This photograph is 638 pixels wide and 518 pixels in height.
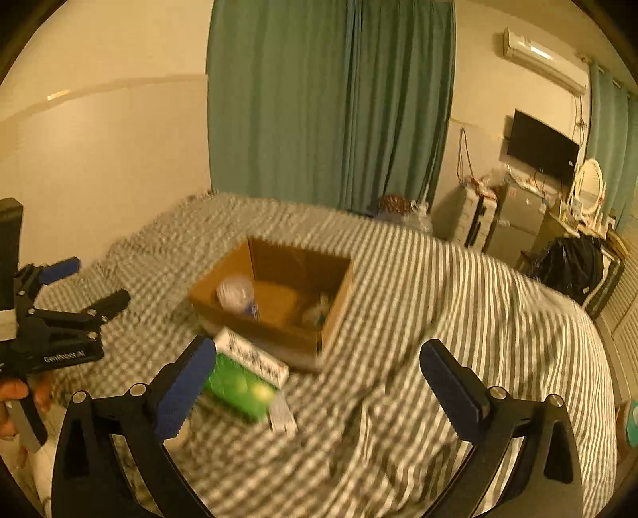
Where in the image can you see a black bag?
(570,266)

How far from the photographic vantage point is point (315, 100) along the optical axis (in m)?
1.449

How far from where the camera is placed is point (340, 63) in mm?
1572

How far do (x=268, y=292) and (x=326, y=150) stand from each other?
5.665ft

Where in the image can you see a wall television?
[542, 147]

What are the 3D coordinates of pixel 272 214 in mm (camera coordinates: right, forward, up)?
(-146, 760, 169)

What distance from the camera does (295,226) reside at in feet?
2.237

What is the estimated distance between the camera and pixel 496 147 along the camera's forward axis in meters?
1.502

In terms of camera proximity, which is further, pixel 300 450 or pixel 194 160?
pixel 194 160

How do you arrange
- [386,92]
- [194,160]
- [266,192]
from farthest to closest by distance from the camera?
[386,92], [266,192], [194,160]

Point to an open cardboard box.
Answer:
(263, 319)

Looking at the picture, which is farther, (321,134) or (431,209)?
(431,209)

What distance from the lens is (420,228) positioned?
1.577 meters

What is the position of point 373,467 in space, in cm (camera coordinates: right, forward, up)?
(6.7, 22.4, -25.0)

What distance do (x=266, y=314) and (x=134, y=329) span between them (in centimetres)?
28.6

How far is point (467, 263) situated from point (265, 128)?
3.736 ft

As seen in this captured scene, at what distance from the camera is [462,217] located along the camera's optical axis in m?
1.581

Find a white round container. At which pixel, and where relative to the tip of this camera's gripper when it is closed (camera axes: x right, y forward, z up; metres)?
(235, 294), offset (-0.134, 0.248, -0.007)

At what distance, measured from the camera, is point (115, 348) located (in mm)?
324

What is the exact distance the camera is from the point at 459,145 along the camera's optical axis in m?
1.674

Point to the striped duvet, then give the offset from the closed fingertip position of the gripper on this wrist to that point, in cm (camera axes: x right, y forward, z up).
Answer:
(459, 311), offset (28.1, 30.3, -5.2)

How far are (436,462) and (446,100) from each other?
2345 mm
